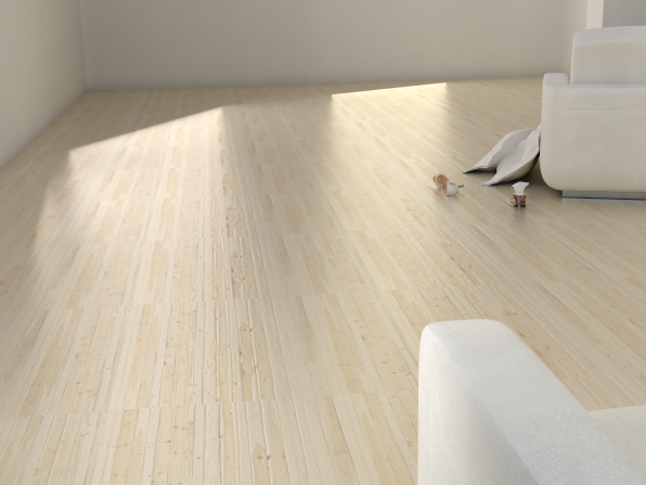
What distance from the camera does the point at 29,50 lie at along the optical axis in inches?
289

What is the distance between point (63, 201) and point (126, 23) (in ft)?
19.2

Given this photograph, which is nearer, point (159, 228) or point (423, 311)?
point (423, 311)

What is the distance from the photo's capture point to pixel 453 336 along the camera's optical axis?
4.85 feet

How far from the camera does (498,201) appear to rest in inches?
194

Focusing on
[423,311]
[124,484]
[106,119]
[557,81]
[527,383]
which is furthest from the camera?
[106,119]

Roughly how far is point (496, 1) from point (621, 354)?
343 inches

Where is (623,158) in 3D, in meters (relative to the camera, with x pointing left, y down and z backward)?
(-1.49, -0.41, -4.76)

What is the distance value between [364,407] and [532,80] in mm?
8746

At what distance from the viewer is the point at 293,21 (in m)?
10.8

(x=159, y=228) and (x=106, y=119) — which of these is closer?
(x=159, y=228)

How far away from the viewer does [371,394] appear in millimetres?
2653

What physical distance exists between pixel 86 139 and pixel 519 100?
4079 mm

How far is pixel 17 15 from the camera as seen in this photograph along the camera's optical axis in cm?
696

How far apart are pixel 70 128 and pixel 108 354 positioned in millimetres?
5196

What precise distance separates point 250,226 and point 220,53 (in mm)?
6586

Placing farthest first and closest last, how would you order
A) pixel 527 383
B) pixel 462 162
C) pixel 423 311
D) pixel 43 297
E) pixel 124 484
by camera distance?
pixel 462 162 → pixel 43 297 → pixel 423 311 → pixel 124 484 → pixel 527 383

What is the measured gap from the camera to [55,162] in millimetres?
6326

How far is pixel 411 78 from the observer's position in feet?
36.3

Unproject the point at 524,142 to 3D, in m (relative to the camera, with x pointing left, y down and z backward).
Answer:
(-1.14, -0.56, -5.45)

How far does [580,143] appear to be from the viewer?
4.79m

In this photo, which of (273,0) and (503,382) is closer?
(503,382)

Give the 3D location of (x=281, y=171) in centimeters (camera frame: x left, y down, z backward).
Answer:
(25, -43, -583)
